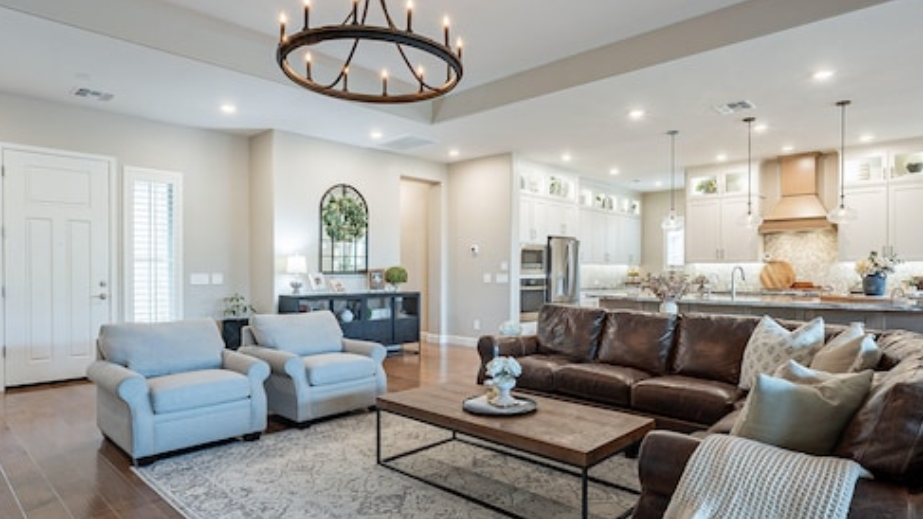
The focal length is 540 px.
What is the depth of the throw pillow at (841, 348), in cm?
256.9
